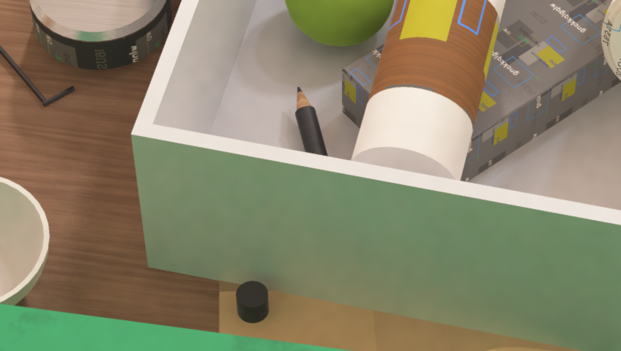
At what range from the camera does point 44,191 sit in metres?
1.260

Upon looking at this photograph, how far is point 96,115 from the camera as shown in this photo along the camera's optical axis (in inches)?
50.96

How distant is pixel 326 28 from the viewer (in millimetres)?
1285

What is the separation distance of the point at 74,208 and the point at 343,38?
0.189 m

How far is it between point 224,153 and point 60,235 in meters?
0.159

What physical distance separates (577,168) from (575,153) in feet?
0.037

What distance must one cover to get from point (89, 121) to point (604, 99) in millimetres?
306

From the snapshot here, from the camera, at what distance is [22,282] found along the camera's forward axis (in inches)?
46.32

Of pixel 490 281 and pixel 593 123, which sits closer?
pixel 490 281

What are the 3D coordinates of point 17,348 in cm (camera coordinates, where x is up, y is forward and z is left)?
(-5.1, 63.8, 8.6)

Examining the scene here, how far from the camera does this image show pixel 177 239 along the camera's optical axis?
47.14 inches

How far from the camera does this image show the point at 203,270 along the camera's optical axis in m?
1.216

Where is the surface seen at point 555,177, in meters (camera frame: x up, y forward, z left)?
(-0.001, 1.257, -0.142)

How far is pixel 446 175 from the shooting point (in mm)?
1162

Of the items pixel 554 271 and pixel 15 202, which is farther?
pixel 15 202

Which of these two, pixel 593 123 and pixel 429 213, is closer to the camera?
pixel 429 213

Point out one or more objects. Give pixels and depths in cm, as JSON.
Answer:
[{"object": "cap", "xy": [252, 302], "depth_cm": 119.0}]

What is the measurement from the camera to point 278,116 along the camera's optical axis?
1288 millimetres
